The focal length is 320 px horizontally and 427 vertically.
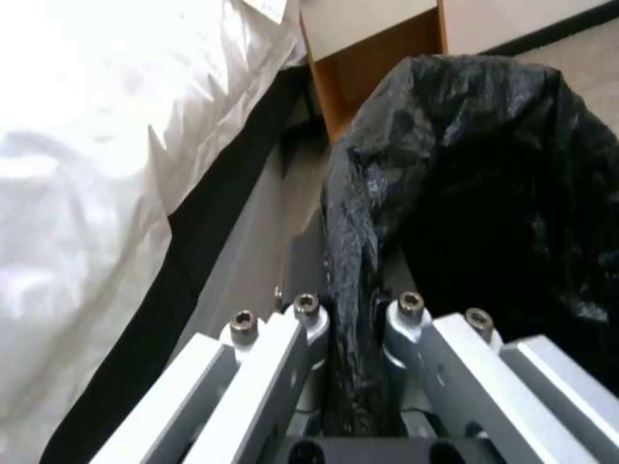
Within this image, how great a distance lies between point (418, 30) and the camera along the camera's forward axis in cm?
102.7

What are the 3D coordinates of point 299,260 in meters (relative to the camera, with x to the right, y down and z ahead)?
(-0.003, 0.008, 0.114)

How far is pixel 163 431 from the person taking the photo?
0.064 meters

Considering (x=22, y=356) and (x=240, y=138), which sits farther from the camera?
(x=240, y=138)

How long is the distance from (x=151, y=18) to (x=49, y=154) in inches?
9.39

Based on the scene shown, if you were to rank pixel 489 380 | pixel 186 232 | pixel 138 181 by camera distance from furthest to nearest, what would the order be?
1. pixel 186 232
2. pixel 138 181
3. pixel 489 380

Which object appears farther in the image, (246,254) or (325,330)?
(246,254)

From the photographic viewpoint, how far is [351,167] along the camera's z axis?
0.115 metres

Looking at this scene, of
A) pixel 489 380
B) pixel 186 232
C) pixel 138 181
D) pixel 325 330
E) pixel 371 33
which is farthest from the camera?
pixel 371 33

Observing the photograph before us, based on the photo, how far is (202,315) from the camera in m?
0.493

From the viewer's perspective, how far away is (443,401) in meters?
0.080

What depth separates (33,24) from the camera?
29.5 cm

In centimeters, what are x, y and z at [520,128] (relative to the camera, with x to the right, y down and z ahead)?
(9.7, -3.5, 14.2)

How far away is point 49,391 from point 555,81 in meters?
0.392

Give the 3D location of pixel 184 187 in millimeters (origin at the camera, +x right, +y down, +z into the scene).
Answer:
(-183, -49, 463)

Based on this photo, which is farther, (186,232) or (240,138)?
(240,138)

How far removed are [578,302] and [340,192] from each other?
0.144m

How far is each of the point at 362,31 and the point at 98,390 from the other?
2.922 ft

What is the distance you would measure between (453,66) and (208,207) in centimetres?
48.9

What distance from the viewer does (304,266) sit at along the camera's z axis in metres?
0.111

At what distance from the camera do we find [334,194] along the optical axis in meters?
0.112

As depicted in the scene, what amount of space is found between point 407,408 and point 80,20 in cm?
42.6

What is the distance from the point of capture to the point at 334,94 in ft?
3.841
